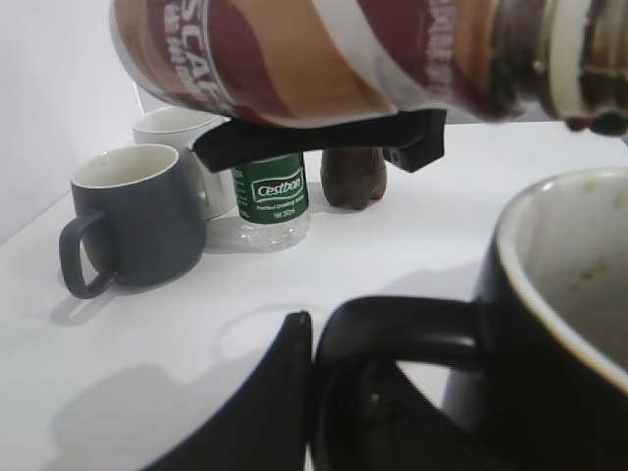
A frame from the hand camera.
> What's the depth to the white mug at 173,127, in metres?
0.439
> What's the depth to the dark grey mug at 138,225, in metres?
0.337
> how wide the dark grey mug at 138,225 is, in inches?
3.9
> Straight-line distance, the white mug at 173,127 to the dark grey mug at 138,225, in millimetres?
134
